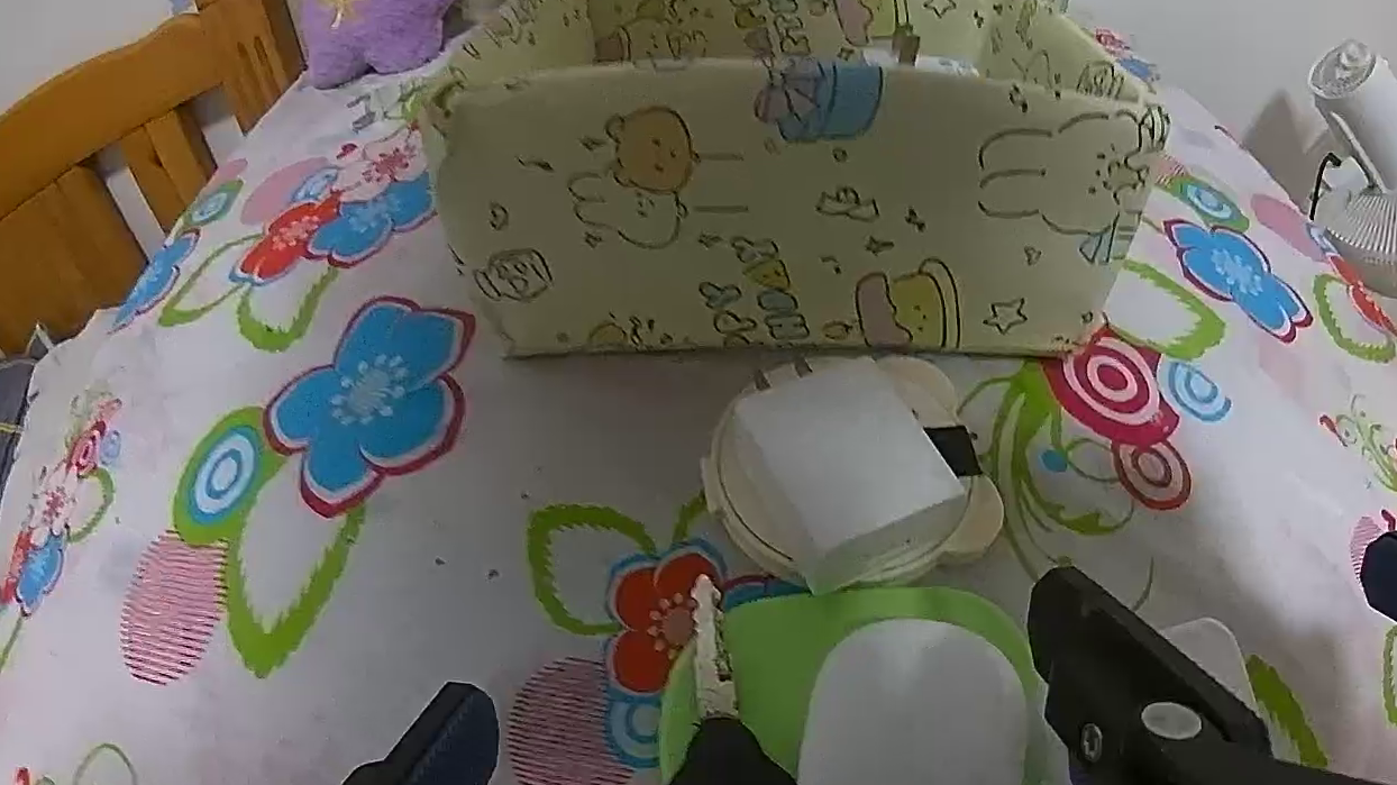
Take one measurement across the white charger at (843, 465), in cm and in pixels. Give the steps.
True size ≈ 4.9 cm
Edge pixels: (792, 381), (896, 554)
Apparent size = √((896 - 792)² + (554 - 381)²) = 202 px
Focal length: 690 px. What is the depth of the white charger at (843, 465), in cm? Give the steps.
Distance from the camera = focal length × true size / apparent size = 690 × 4.9 / 202 = 16.7 cm
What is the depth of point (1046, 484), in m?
0.20
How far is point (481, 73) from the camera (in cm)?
15.8
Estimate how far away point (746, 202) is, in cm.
16.4
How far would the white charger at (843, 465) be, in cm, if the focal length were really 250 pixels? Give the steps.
Distance from the camera = focal length × true size / apparent size = 250 × 4.9 / 202 = 6.1 cm
